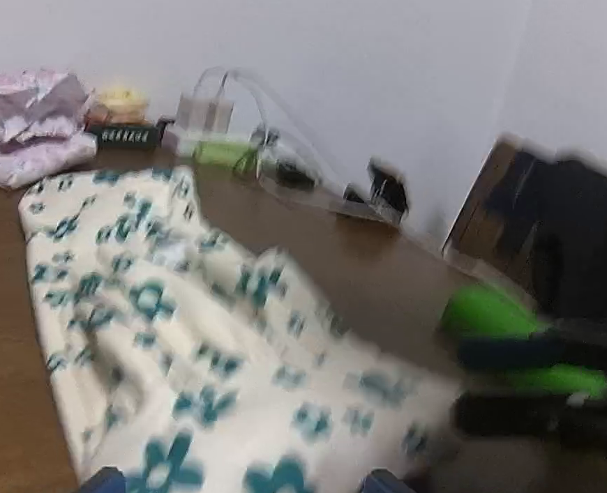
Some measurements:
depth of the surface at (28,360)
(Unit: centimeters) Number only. 21.9
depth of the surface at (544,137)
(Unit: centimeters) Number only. 122.4
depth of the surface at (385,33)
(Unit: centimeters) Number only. 100.6
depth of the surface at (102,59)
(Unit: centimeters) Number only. 72.0
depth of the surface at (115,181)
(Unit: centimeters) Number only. 39.6
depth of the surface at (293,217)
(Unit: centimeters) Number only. 58.1
